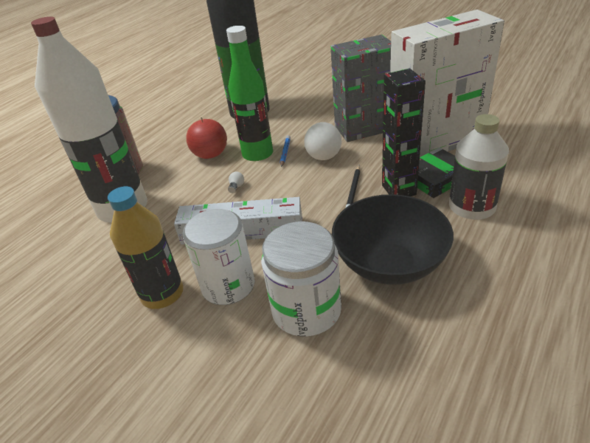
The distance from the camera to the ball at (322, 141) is 83.1 cm.
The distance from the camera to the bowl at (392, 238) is 69.7 cm.
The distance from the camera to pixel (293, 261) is 52.5 cm.
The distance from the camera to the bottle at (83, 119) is 68.2 cm.
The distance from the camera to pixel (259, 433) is 50.5 cm.
